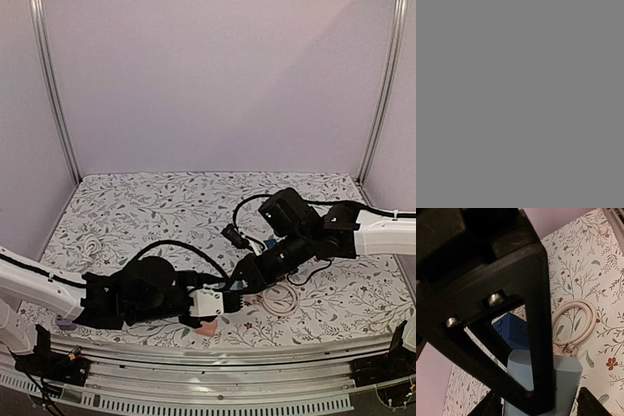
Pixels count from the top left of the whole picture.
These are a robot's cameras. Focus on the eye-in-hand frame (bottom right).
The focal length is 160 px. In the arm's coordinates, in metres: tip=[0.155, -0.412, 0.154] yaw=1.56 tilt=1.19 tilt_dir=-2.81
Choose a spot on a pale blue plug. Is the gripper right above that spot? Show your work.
Pale blue plug: at (566, 386)
Where the gripper would land: (539, 396)
Offset right in the image ≈ 0.024 m
Offset up in the image ≈ 0.002 m
Image right, in the arm's axes = (cos(yaw), sin(yaw)) = (cos(1.56), sin(1.56)) = (0.011, 1.000)
Image up, in the arm's axes = (-sin(yaw), cos(yaw)) = (-1.000, 0.011)
Move = offset right × image right + offset up × image up = 0.024 × (0.011, 1.000) + 0.002 × (-1.000, 0.011) = (-0.002, 0.024) m
Target = tip + move = (0.155, -0.412) + (-0.002, 0.024) = (0.153, -0.388) m
Distance to move = √((-0.002)² + 0.024²) = 0.024 m
Lined up (within 0.02 m)? 0.024 ≥ 0.02, so no
